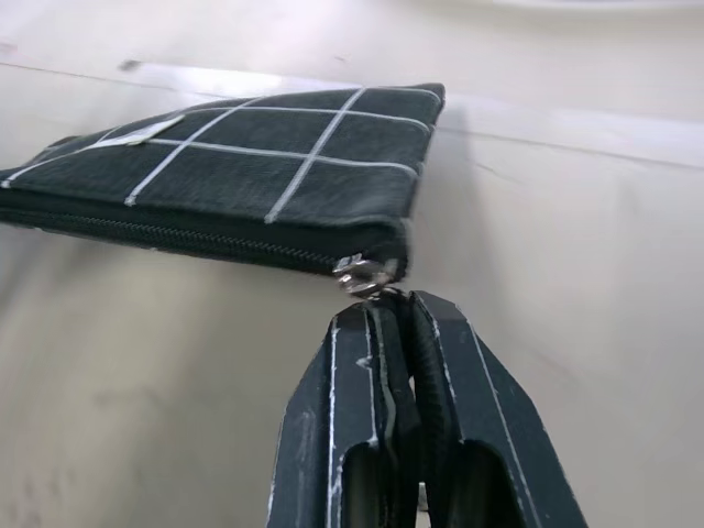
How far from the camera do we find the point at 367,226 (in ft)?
0.33

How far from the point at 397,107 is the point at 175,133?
8.0 cm

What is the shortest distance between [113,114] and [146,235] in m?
0.17

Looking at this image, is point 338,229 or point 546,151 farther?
point 546,151

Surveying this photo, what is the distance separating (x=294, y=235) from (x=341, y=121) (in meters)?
0.06

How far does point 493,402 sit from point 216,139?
0.404 ft

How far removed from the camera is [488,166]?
18.4 cm

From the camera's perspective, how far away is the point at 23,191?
145 mm

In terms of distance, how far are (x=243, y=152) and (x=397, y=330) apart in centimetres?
8.7

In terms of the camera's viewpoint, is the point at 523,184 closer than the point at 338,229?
No

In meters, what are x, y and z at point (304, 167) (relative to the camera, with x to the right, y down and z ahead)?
(-0.012, -0.028, 0.128)

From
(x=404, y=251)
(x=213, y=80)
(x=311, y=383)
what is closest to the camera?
(x=311, y=383)

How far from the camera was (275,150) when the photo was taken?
5.41 inches

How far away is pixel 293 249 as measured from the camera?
0.11m

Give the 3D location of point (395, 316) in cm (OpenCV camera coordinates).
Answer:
(0.9, 1.0, 8.3)

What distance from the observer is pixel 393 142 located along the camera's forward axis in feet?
0.46

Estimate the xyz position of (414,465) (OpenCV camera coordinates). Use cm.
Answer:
(1.0, 2.9, 6.3)

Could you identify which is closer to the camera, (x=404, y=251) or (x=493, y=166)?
(x=404, y=251)

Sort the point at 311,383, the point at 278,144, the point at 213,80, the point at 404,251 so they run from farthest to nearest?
the point at 213,80, the point at 278,144, the point at 404,251, the point at 311,383

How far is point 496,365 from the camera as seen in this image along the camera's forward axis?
0.07 meters

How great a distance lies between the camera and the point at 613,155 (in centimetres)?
17.7

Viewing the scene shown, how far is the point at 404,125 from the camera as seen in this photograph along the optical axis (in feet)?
0.49
